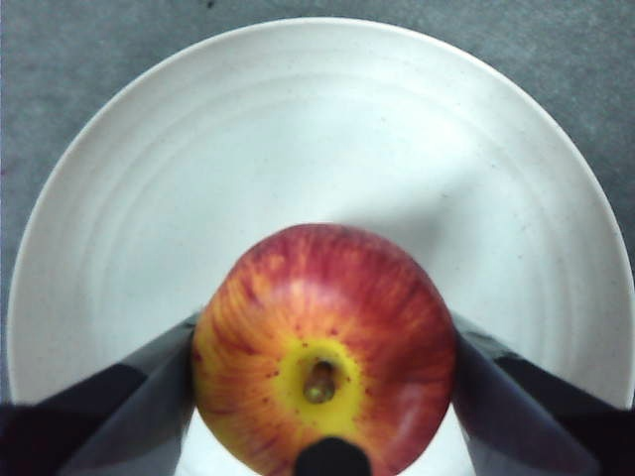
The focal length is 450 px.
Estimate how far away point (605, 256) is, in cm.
14.4
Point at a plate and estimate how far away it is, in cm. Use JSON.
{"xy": [327, 139], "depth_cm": 17.5}
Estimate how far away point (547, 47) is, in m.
0.18
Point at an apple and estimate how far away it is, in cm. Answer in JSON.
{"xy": [322, 342], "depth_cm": 9.8}
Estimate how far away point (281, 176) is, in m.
0.17
